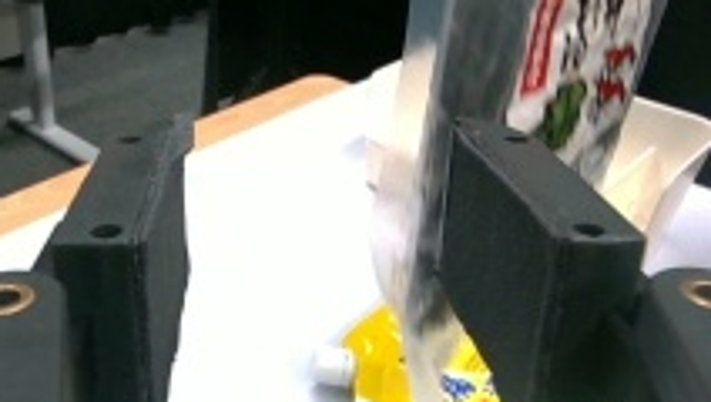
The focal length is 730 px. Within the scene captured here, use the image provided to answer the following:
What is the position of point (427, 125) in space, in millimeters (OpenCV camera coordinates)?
(18, -19, 192)

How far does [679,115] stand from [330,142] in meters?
0.286

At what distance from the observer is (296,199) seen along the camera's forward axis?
58.3cm

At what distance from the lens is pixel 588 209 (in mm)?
88

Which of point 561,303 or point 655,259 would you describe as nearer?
point 561,303

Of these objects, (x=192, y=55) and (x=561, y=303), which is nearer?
(x=561, y=303)

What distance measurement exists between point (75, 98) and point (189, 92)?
369 millimetres

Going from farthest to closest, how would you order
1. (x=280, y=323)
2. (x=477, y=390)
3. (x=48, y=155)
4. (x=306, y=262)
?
(x=48, y=155), (x=306, y=262), (x=280, y=323), (x=477, y=390)

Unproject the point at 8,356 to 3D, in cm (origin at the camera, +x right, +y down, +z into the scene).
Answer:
(-3.2, 1.4, 6.3)

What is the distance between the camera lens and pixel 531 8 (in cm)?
20.0

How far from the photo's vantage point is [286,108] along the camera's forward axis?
762 mm

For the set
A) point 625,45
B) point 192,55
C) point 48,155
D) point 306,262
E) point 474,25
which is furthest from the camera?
point 192,55

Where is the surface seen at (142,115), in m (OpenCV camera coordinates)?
(-0.658, -0.263, 2.188)

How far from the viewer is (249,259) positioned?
506 mm

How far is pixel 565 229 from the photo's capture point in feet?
0.275

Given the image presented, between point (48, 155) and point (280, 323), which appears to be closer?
point (280, 323)

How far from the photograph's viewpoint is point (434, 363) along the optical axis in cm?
23.8

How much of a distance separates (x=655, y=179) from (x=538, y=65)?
414mm

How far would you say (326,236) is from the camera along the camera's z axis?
544 millimetres

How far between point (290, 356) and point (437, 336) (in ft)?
0.689

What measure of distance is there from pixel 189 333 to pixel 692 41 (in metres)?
0.671

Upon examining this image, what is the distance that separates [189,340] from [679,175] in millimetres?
340

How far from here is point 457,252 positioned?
112 millimetres
